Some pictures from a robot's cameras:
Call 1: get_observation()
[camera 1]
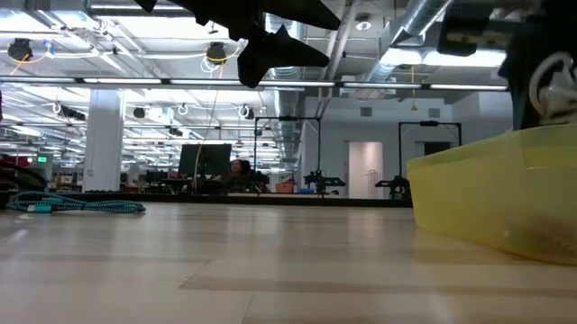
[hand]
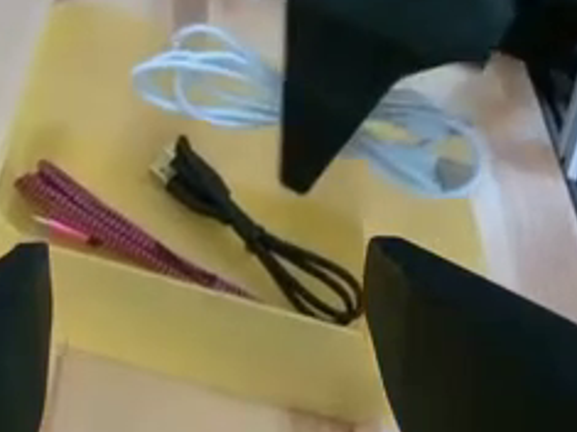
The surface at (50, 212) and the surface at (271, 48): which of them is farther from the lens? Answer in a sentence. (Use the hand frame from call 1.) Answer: It's the surface at (271, 48).
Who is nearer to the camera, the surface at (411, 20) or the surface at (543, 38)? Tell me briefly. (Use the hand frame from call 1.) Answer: The surface at (411, 20).
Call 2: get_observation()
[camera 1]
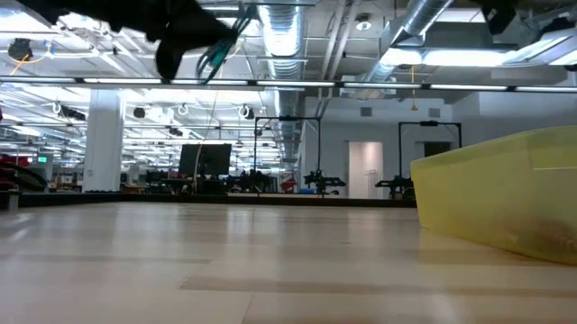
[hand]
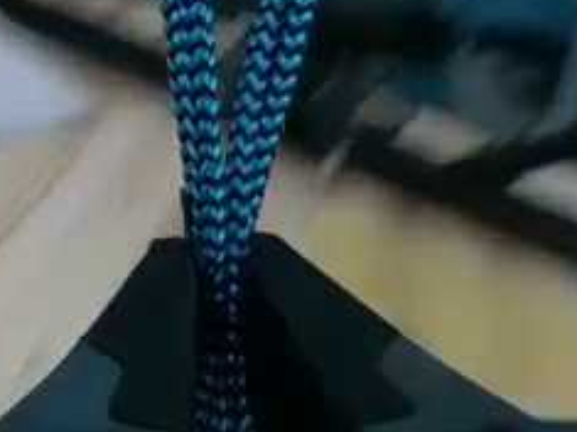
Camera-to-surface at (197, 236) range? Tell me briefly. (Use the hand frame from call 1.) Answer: Looks like 35.8 centimeters.
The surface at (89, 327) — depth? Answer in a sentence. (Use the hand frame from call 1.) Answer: Its depth is about 28.7 centimeters.
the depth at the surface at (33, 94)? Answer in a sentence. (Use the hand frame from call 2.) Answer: It's roughly 56.5 centimeters from the lens.
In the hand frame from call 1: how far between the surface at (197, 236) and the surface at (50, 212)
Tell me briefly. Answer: Roughly 6.9 centimeters.
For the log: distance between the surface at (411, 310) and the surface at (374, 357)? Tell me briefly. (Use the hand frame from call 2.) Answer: Estimated: 48.5 centimeters.
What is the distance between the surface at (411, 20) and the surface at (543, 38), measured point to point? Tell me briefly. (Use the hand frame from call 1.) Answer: 41.5 centimeters or so.
